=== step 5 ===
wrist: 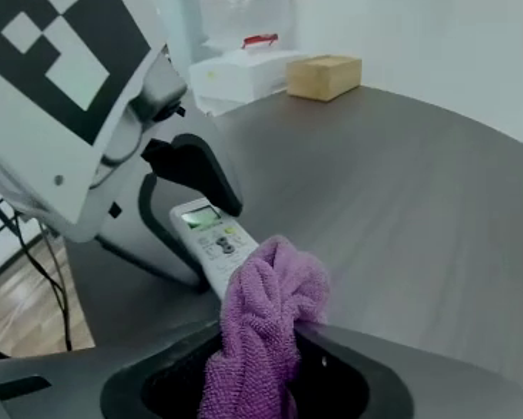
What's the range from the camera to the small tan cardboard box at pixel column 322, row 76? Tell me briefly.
43.5 centimeters.

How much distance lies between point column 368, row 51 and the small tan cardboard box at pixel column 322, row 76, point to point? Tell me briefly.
Estimated: 24.7 centimeters.

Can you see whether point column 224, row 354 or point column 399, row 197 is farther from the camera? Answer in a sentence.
Point column 399, row 197, it's more distant.

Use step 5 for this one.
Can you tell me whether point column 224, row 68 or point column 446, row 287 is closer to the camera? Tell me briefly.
point column 446, row 287

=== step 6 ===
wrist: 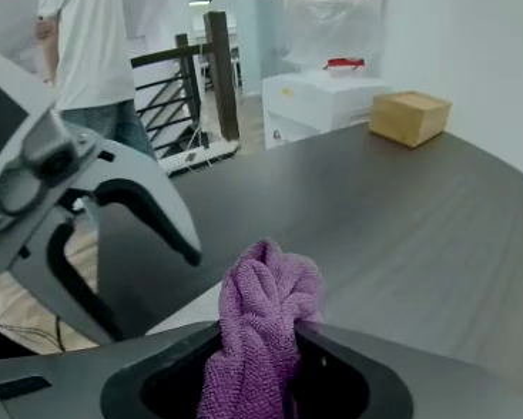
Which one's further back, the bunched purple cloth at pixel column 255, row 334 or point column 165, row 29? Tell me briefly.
Probably point column 165, row 29.

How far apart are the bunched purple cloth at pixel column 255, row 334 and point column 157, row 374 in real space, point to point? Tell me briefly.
Somewhere around 4.3 centimeters.

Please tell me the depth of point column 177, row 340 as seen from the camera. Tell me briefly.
7.4 centimeters from the camera.

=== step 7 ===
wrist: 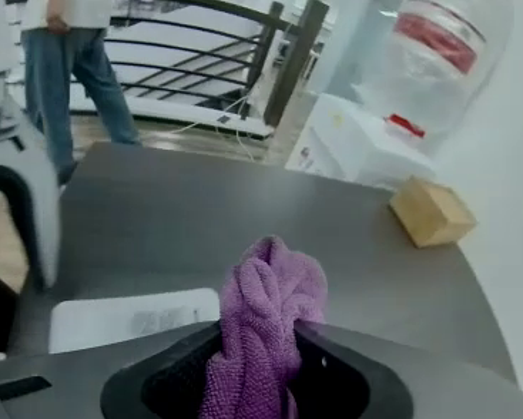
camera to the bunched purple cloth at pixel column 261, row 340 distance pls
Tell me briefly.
Roughly 8.0 centimeters.

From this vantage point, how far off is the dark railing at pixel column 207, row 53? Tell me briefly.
193.8 centimeters.

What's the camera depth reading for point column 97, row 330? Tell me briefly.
11.8 centimeters, roughly.

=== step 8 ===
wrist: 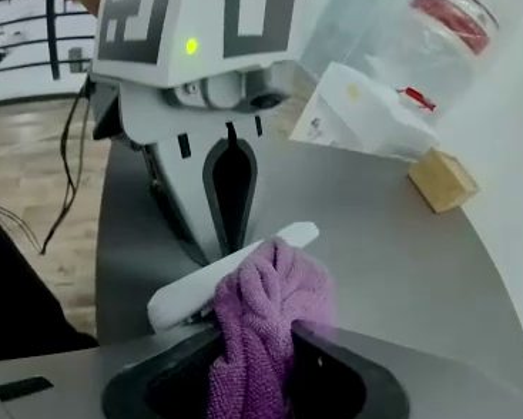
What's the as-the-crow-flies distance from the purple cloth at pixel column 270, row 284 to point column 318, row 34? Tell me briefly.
476.1 centimeters or so.

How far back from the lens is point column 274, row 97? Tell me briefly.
Approximately 11.2 centimeters.

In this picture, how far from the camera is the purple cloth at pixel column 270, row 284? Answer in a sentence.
It's about 10.2 centimeters away.

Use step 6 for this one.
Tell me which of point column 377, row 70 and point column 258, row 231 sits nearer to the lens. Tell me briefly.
point column 258, row 231

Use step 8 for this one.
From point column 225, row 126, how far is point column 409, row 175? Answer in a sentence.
I get 47.2 centimeters.

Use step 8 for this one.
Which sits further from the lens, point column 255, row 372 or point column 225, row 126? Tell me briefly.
Farther: point column 225, row 126

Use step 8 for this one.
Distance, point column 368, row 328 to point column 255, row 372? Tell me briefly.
Somewhere around 16.1 centimeters.

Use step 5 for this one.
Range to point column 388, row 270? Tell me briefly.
About 15.9 centimeters from the camera.

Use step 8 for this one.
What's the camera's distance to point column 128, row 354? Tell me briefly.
5.8 centimeters.

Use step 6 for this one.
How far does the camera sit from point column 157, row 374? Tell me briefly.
5.3 centimeters, roughly.

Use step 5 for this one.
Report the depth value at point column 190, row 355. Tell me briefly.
Roughly 6.4 centimeters from the viewpoint.

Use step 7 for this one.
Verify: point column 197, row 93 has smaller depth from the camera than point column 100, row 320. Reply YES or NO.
NO.

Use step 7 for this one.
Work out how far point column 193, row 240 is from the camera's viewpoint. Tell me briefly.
Approximately 22.0 centimeters.

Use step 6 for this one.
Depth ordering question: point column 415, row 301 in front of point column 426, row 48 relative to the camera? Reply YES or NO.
YES.

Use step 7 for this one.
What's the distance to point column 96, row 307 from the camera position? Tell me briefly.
Close to 13.1 centimeters.

